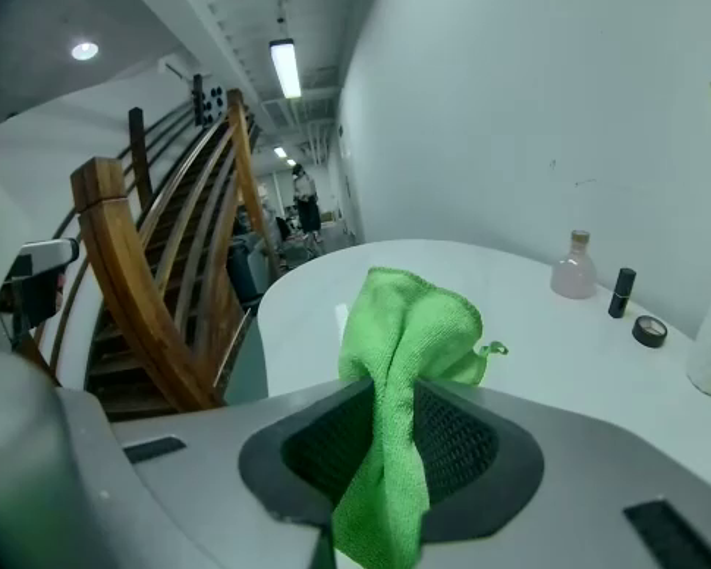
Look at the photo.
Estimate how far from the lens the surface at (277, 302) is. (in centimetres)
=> 50.4 cm
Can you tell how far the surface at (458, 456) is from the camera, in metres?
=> 0.068 m
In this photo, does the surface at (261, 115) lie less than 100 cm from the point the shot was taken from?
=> no
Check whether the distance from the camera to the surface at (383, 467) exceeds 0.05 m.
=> yes
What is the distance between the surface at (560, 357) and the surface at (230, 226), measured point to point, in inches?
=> 92.9 in
